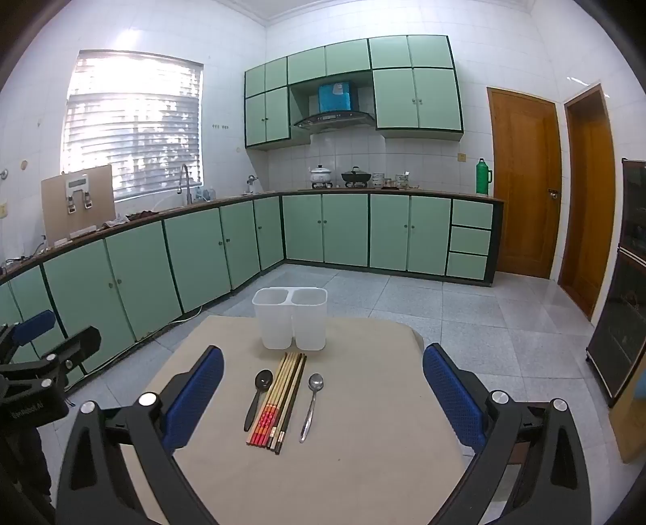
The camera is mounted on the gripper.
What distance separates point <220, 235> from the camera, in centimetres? 179 cm
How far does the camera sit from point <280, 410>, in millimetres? 368 mm
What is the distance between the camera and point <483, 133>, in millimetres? 1851 mm
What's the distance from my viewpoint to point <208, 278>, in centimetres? 175 cm
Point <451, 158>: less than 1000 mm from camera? nope
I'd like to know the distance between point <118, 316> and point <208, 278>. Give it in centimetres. 78 cm
